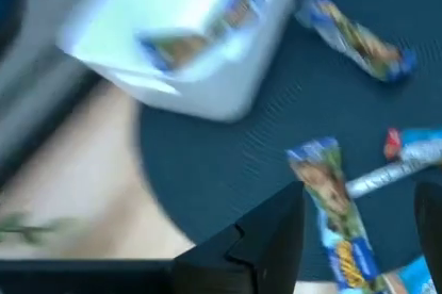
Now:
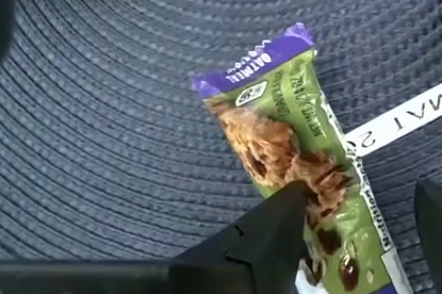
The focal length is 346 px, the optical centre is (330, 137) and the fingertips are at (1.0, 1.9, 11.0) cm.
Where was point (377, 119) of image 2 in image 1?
[359, 181]
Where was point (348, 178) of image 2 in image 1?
[349, 198]
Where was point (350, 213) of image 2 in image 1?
[346, 210]
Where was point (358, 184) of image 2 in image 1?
[352, 203]
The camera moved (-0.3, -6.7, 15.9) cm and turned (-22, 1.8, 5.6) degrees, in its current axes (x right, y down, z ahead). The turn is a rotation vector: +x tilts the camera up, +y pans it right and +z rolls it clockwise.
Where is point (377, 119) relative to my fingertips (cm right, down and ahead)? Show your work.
Match in image 1: (359, 181)
Lens distortion: small
With the camera's turn undone = (359, 181) rotated by (22, -1.8, -5.6) degrees = (346, 44)
Disparity in y = 44 − 119 = -75 px
Pixels from centre = 44 − 137 = -93 px
Depth = (focal length × move down − pixels from centre × move ahead) ÷ disparity = (346 × (-6.7) − (-93) × 15.9) ÷ (-75) = (-2318.2 − (-1478.7)) ÷ (-75) = -839.5 ÷ (-75) = 11.2 cm
Right of the camera = (x − centre x) × depth ÷ focal length = (377 − 330) × 11.2 ÷ 346 = 1.5 cm
Down from the camera = (y − centre y) × depth ÷ focal length = (119 − 137) × 11.2 ÷ 346 = -0.6 cm
From the fingertips = (right, down, depth) − fingertips = (1.5, -0.6, 11.2) − (1.0, 1.9, 11.0) = (0.5, -2.5, 0.2) cm
If I closed now, would that point be between the fingertips? no
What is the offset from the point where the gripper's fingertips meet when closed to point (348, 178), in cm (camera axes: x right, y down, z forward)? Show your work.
Match in image 1: (349, 198)
Lens distortion: small
With the camera's turn undone = (349, 198) rotated by (22, -1.8, -5.6) degrees = (337, 62)
Disparity in y = 62 − 178 = -116 px
Pixels from centre = 62 − 137 = -75 px
Depth = (focal length × move down − pixels from centre × move ahead) ÷ disparity = (346 × (-6.7) − (-75) × 15.9) ÷ (-116) = (-2318.2 − (-1192.5)) ÷ (-116) = -1125.7 ÷ (-116) = 9.7 cm
Right of the camera = (x − centre x) × depth ÷ focal length = (348 − 330) × 9.7 ÷ 346 = 0.5 cm
Down from the camera = (y − centre y) × depth ÷ focal length = (178 − 137) × 9.7 ÷ 346 = 1.1 cm
From the fingertips = (right, down, depth) − fingertips = (0.5, 1.1, 9.7) − (1.0, 1.9, 11.0) = (-0.5, -0.8, -1.3) cm
If I closed now, would that point be between the fingertips? maybe
